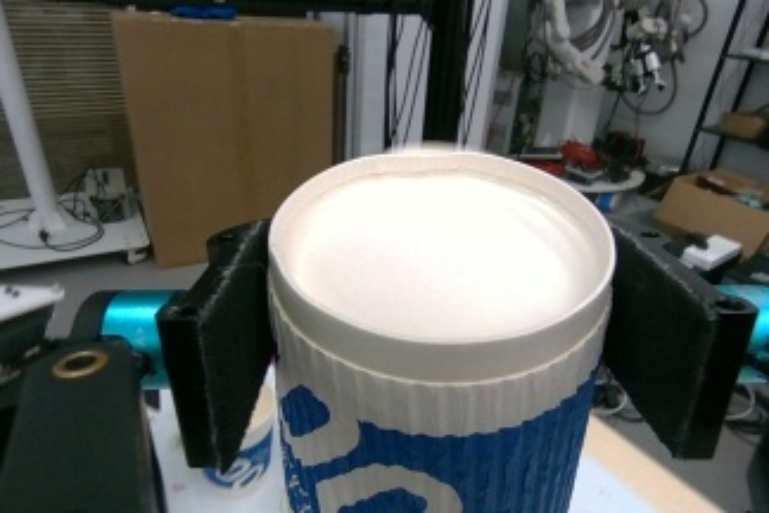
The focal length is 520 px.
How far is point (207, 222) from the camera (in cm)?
205.0
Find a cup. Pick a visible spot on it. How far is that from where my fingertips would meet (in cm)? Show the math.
Where the fingertips would meet: pixel (432, 314), depth ≈ 11.2 cm
Cup: pixel (442, 252), depth ≈ 9.4 cm
Forward = object depth - fingertip depth = 9.4 - 11.2 = -1.8 cm
Right of the fingertips ≈ 0.0 cm
Down from the fingertips ≈ -1.2 cm
Total distance = √(forward² + right² + down²) = √((-1.8)² + 0.0² + (-1.2)²) = 2.2 cm
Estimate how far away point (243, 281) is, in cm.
8.7
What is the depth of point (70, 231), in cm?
206.8
